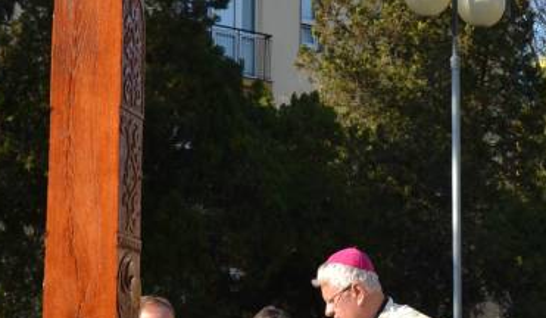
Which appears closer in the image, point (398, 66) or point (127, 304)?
point (127, 304)

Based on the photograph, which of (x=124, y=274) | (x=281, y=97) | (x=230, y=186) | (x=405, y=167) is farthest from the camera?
(x=281, y=97)

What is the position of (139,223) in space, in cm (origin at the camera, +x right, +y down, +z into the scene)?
(-47, 23, 634)

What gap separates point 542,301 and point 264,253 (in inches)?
183

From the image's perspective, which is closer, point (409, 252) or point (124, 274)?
point (124, 274)

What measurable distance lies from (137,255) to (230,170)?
50.0 ft

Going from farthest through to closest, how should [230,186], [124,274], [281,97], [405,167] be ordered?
[281,97] > [405,167] > [230,186] > [124,274]

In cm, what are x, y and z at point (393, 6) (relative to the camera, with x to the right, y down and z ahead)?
(178, -224, 2637)

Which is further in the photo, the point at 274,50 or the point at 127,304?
the point at 274,50

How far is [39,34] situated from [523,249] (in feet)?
29.4

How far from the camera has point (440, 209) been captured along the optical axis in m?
25.4

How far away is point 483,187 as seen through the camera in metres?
25.5

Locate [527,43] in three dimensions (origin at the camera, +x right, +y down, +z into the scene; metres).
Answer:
(3.75, -1.70, 26.35)

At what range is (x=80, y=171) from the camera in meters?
6.12

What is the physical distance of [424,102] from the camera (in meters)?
26.0

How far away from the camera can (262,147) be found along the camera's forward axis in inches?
898

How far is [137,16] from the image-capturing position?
6.33 metres

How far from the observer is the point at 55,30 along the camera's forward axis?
6.22 metres

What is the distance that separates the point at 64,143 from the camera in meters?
6.13

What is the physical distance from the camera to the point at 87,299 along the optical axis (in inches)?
239

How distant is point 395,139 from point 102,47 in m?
19.8

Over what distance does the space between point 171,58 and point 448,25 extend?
271 inches

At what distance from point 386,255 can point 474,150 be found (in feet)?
7.36
